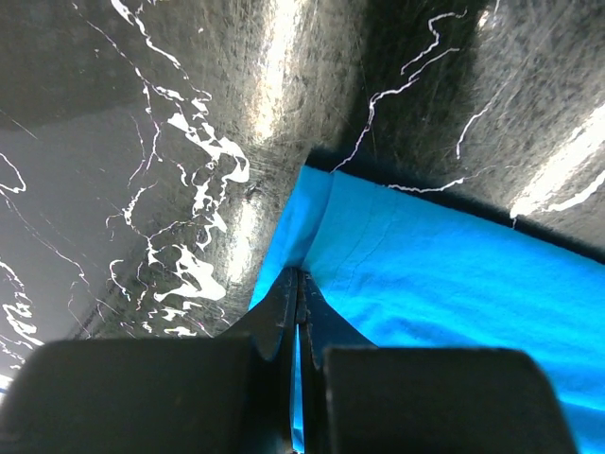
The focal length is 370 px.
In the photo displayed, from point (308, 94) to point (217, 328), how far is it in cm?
15.3

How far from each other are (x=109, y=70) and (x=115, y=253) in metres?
0.098

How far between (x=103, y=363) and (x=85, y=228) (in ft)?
0.533

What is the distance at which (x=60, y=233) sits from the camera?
0.582 ft

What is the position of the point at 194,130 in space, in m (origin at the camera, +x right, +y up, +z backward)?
(-0.035, 0.032, -0.118)

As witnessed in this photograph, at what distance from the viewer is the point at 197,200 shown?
0.141 meters

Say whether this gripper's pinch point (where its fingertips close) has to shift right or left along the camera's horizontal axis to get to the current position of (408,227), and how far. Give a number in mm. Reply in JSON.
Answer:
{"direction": "right", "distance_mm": 36}

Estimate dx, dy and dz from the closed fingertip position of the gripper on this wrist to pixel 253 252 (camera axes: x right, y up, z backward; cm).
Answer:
(-1.9, 1.0, -0.5)

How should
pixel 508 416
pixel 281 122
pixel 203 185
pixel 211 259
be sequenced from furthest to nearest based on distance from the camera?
pixel 211 259, pixel 203 185, pixel 281 122, pixel 508 416

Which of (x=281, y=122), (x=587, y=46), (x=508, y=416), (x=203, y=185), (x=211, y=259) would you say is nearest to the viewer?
(x=508, y=416)

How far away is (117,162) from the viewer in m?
0.135

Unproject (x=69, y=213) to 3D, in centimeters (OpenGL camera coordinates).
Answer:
(-10.6, 0.8, -16.5)

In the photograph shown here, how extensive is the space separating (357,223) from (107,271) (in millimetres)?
143

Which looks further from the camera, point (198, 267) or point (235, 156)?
point (198, 267)

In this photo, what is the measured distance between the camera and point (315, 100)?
10.2 centimetres

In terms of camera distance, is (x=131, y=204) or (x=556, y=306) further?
(x=131, y=204)

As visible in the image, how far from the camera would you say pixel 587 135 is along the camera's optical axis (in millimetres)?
92

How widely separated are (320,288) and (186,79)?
0.089 meters

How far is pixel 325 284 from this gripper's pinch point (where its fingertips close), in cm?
1.1

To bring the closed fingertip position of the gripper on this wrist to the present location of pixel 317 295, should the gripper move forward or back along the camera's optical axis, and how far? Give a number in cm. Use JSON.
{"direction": "back", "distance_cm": 3.8}

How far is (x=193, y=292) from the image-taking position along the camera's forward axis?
0.618ft

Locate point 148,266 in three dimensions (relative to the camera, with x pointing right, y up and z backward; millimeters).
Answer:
(-76, -18, -180)

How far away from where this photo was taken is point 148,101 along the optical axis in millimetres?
114

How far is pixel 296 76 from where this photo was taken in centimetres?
9.8

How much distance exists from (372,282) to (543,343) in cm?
7.2

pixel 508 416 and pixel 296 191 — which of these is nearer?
pixel 508 416

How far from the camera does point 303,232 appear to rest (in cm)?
13.0
